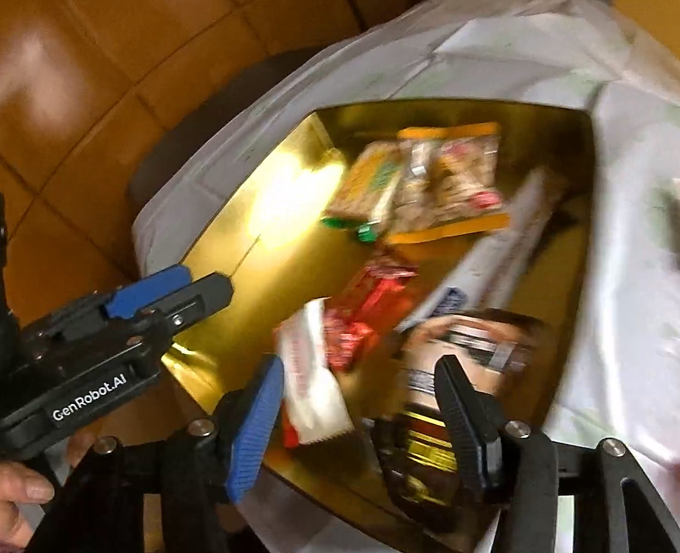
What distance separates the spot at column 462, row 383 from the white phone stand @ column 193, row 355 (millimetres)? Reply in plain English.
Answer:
No white phone stand in view, so I can't say.
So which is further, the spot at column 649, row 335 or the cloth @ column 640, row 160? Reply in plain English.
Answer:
The more distant is the cloth @ column 640, row 160.
